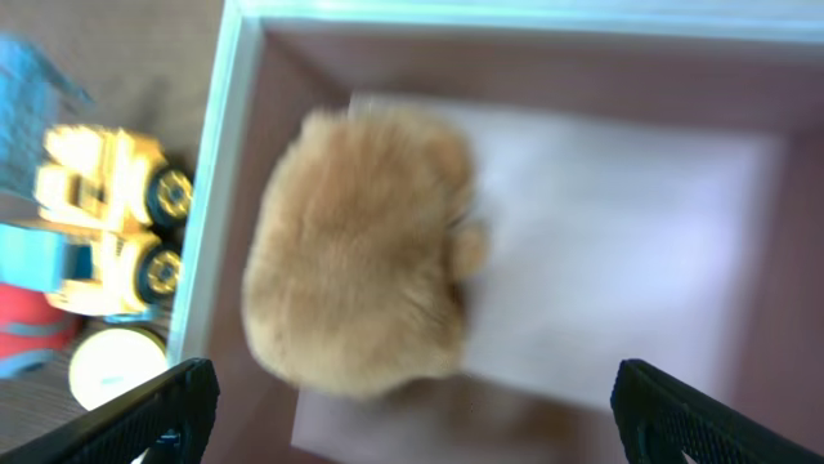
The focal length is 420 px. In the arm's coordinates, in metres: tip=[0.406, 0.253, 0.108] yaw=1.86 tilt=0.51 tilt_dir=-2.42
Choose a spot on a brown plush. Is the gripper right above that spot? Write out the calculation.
Brown plush: pixel (365, 245)
Where the gripper would land: (444, 333)
Gap right in the image ≈ -0.022 m
Gap up in the image ≈ 0.032 m
Image right, in the arm's axes = (cos(yaw), sin(yaw)) = (cos(1.86), sin(1.86)) = (-0.285, 0.958)
Image up, in the arm's axes = (-sin(yaw), cos(yaw)) = (-0.958, -0.285)
Move = gap right * image right + gap up * image up = -0.022 * (-0.285, 0.958) + 0.032 * (-0.958, -0.285) = (-0.024, -0.030) m
Target = tip + move = (0.406, 0.253) + (-0.024, -0.030) = (0.382, 0.223) m
Length of the move = sqrt((-0.024)^2 + (-0.030)^2) = 0.038 m
Lined up (within 0.02 m)? 0.038 >= 0.02, so no
